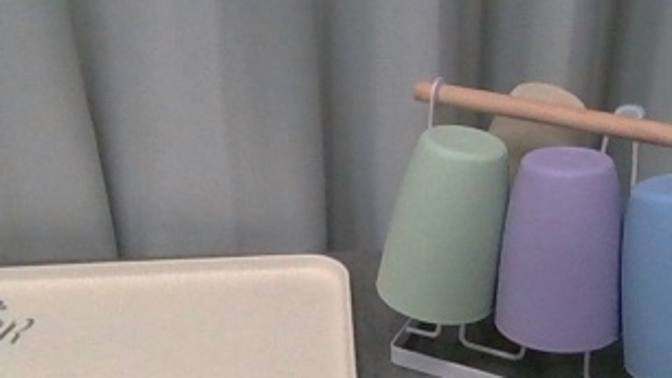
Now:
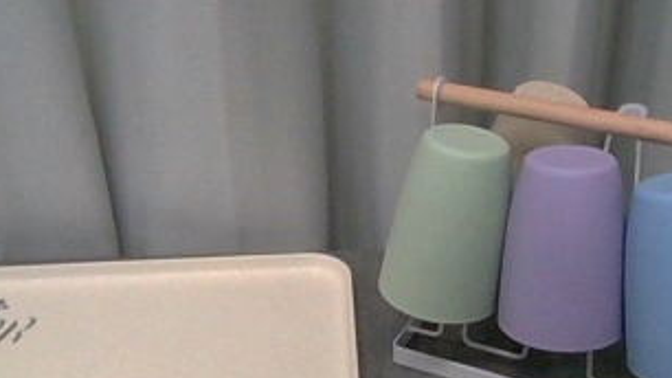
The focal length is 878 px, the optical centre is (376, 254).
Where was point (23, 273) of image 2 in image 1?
[21, 274]
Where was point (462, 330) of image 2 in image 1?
[459, 331]
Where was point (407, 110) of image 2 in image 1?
[405, 112]
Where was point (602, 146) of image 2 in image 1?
[599, 147]
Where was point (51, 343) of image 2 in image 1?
[49, 345]
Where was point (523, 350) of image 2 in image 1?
[521, 351]
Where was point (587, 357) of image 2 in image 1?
[584, 357]
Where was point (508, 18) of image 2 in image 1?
[505, 20]
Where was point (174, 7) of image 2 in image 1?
[172, 9]
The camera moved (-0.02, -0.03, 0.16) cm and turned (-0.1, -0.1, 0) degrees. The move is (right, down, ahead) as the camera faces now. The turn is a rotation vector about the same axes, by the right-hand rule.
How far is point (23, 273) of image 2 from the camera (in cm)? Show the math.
In image 1: (21, 274)
Lens distortion: small
Corrected for the turn = (21, 274) rotated by (0.1, 0.1, 0) degrees = (23, 272)
Disparity in y = 272 - 273 = -1 px, too small to triangulate
Estimated depth: about 69.4 cm
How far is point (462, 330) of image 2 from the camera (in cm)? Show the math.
In image 1: (459, 331)
Lens distortion: small
Corrected for the turn = (459, 331) rotated by (0.1, 0.1, 0) degrees = (461, 329)
Disparity in x = 461 - 462 = -1 px, too small to triangulate
Estimated depth: about 60.7 cm
